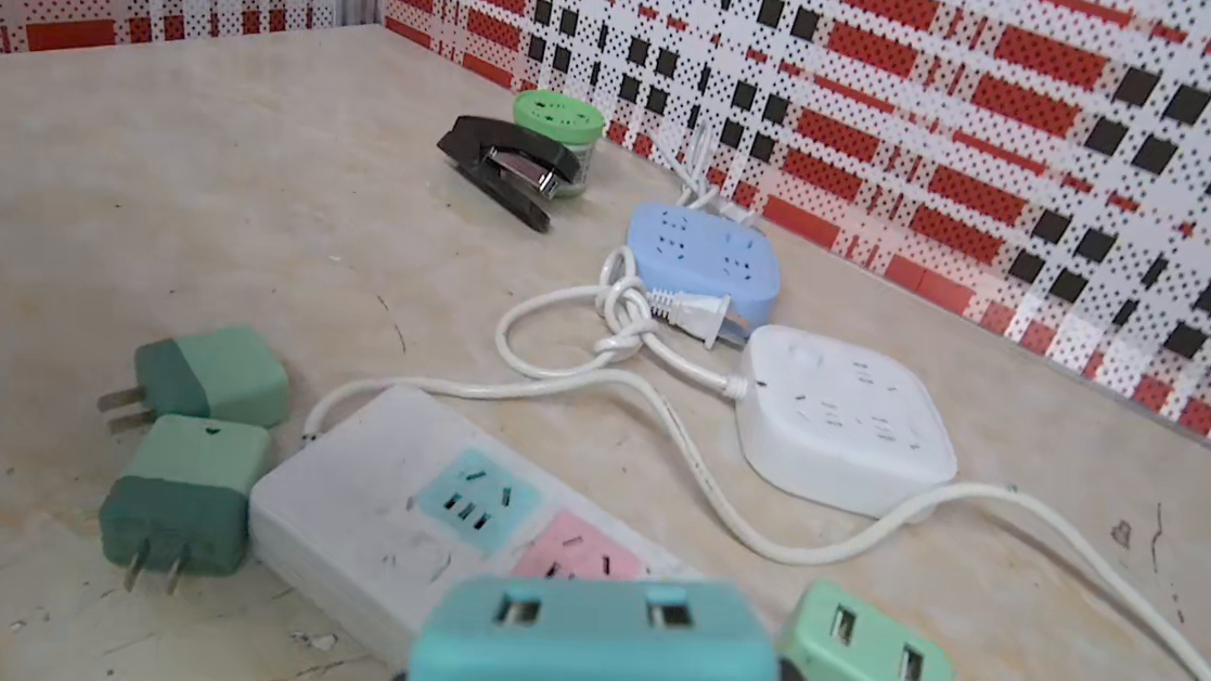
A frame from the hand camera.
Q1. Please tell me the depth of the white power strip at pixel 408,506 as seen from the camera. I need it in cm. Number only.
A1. 24.9

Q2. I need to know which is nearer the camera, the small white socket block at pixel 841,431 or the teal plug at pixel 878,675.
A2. teal plug

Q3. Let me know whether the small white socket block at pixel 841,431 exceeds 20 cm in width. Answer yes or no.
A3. no

